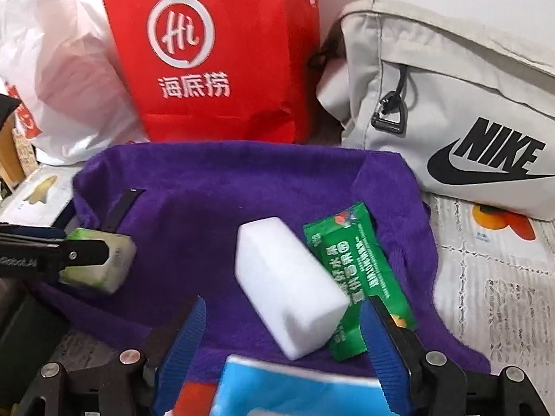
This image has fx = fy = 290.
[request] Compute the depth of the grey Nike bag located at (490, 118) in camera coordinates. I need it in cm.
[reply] 19.4
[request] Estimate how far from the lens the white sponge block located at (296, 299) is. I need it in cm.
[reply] 15.3
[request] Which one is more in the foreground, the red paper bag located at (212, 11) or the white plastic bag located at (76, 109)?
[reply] red paper bag
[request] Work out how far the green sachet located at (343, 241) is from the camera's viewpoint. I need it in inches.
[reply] 8.7
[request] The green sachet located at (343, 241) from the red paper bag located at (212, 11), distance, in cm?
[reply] 24.2
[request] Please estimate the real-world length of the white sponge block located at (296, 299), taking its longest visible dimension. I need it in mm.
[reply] 89
